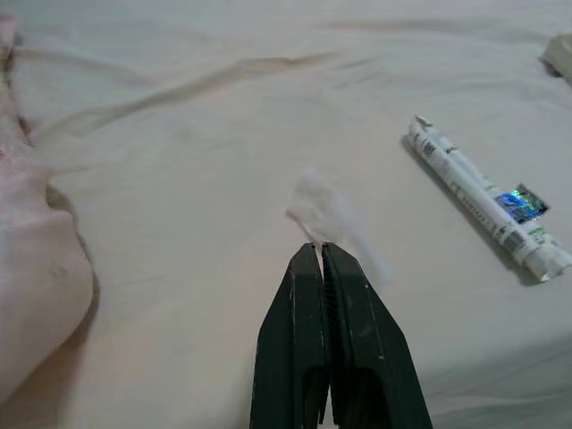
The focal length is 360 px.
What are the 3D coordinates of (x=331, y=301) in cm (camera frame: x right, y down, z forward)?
(1.0, 2.1, 8.2)

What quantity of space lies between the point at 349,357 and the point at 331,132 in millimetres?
220

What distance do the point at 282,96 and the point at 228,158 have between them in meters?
0.081

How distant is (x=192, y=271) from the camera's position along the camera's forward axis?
206 millimetres

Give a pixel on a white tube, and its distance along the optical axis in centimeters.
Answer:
[483,201], 20.1 centimeters

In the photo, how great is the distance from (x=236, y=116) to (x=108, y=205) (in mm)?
119

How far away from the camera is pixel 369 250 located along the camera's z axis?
0.201 m

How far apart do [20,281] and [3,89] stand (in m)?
0.309

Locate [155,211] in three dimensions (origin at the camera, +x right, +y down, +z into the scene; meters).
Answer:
(-0.088, 0.002, 0.238)

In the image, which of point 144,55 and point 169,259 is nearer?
point 169,259

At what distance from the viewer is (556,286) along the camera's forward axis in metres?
0.184

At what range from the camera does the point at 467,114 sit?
0.861 feet

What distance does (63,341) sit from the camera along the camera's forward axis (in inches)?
6.74

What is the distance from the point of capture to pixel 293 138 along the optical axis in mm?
270

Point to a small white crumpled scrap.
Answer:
(323, 210)

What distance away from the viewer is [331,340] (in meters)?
0.078

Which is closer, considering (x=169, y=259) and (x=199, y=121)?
(x=169, y=259)

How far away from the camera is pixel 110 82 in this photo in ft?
1.133

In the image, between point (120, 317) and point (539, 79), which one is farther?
point (539, 79)
